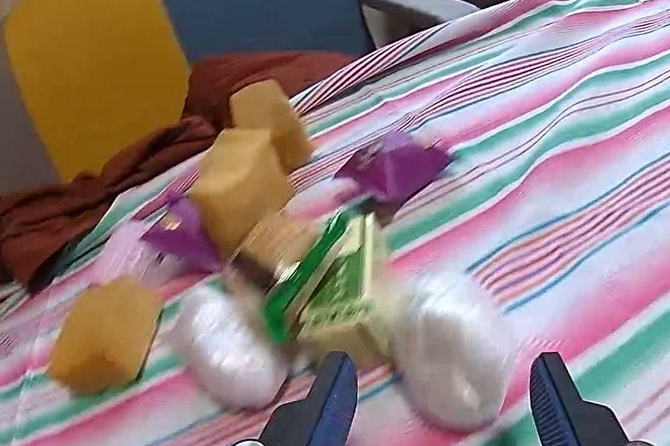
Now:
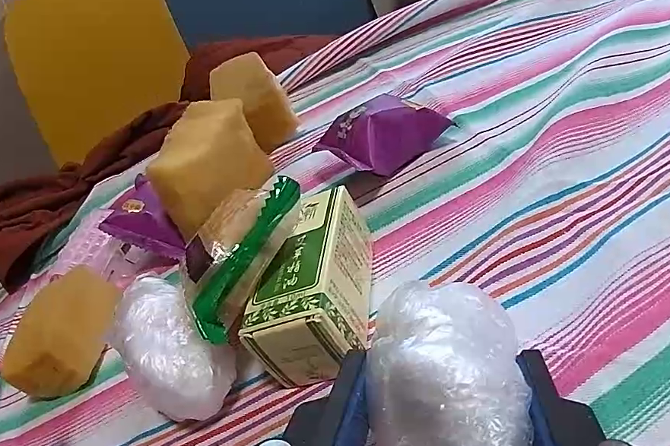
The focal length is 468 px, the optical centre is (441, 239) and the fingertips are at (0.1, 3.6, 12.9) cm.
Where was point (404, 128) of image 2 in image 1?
[415, 162]
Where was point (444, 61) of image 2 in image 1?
[444, 95]
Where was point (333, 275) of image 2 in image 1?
[371, 288]
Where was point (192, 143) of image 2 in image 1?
[229, 169]
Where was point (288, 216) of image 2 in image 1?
[337, 242]
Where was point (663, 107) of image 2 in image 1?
[636, 146]
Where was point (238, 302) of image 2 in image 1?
[296, 309]
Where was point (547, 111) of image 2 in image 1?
[537, 148]
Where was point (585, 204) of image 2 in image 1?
[566, 232]
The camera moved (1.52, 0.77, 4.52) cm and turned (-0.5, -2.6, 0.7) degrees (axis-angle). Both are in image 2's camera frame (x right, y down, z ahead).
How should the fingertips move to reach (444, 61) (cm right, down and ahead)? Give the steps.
Match in image 1: (444, 95)
Lens distortion: too large to triangulate
Depth by eye: about 31.8 cm
Right of the camera: about 0.2 cm
Down from the camera: about -12.7 cm
Offset = (right, down, depth) - fingertips = (0.2, -12.7, 31.8) - (0.1, 3.6, 12.9) = (0.1, -16.3, 18.9) cm
Between the fingers? no
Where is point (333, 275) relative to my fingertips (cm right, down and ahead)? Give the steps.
Match in image 1: (371, 288)
Lens distortion: small
With the camera's turn undone = (371, 288) rotated by (0.5, 2.6, -0.7) degrees = (393, 284)
Shift in x = 393 - 333 = 60 px
Pixels from centre = 393 - 441 = -48 px
Depth = (focal length * move right - pixels from centre * move ahead) / shift = (468 * 1.52 - (-48) * 4.52) / 60 = (711.36 - (-216.96)) / 60 = 928.32 / 60 = 15.5 cm
Right of the camera = (x - centre x) * depth / focal length = (333 - 441) * 15.5 / 468 = -3.6 cm
Down from the camera = (y - centre y) * depth / focal length = (275 - 239) * 15.5 / 468 = 1.2 cm
Offset = (right, down, depth) - fingertips = (-3.6, 1.2, 15.5) - (0.1, 3.6, 12.9) = (-3.7, -2.4, 2.6) cm
Between the fingers? no
